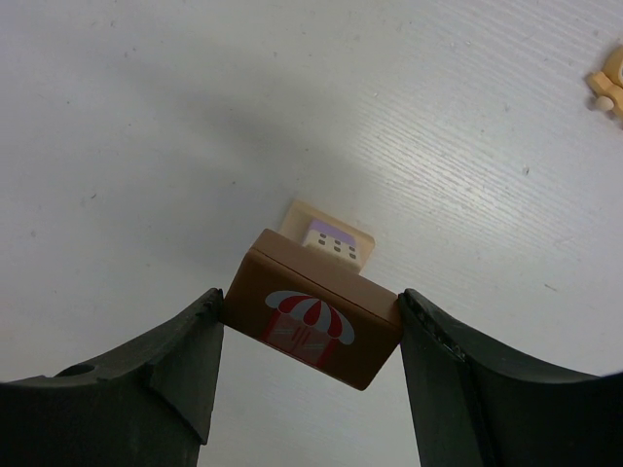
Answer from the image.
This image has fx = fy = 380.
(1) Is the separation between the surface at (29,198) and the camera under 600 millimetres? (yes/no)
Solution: Yes
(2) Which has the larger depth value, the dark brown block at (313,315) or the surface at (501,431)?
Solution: The dark brown block at (313,315)
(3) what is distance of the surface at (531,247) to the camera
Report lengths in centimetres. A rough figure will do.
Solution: 25 centimetres
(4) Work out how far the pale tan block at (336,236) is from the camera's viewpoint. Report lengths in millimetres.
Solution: 217 millimetres
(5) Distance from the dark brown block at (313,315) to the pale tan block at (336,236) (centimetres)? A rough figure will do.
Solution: 9 centimetres
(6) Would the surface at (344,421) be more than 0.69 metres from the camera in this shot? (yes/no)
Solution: No
